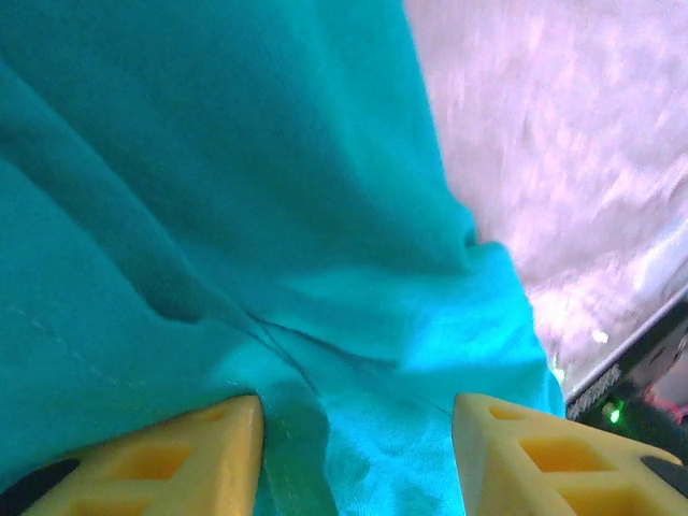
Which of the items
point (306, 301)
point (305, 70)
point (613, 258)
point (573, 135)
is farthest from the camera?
point (613, 258)

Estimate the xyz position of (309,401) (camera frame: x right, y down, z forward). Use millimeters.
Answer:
(-9, 31, 92)

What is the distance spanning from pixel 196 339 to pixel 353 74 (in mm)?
53

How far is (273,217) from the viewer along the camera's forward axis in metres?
0.08

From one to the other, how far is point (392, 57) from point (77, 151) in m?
0.05

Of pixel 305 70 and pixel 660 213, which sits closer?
pixel 305 70

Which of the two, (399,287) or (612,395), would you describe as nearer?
(399,287)

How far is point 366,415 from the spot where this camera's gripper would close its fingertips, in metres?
0.01

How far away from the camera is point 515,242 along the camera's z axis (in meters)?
0.13

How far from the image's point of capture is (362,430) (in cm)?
10.5

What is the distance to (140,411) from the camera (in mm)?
71

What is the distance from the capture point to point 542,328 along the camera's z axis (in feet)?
0.55

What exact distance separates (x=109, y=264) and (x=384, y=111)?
0.175 ft

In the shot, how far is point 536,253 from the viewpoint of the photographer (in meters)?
0.14

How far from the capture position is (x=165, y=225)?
69 mm

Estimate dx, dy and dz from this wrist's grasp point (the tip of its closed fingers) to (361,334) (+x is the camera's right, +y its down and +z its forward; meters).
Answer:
(0.001, -0.018, 0.002)

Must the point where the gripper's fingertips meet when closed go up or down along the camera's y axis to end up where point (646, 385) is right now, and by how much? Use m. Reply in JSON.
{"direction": "down", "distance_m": 0.052}

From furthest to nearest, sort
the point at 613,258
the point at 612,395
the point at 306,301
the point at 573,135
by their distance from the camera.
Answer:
the point at 612,395, the point at 613,258, the point at 573,135, the point at 306,301

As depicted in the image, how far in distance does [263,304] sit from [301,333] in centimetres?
1.2

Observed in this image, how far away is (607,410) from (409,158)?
0.24 meters

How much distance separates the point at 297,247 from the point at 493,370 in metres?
0.08

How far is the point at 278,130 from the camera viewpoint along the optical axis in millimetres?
68

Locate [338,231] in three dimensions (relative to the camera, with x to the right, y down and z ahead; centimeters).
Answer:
(-0.2, -0.5, 8.2)

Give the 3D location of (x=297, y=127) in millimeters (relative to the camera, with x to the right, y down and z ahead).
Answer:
(-8, -21, 68)

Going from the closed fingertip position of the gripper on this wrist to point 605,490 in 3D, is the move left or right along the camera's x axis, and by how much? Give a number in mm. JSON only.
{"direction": "right", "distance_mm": 34}

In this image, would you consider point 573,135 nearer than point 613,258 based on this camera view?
Yes

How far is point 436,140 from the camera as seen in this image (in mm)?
87
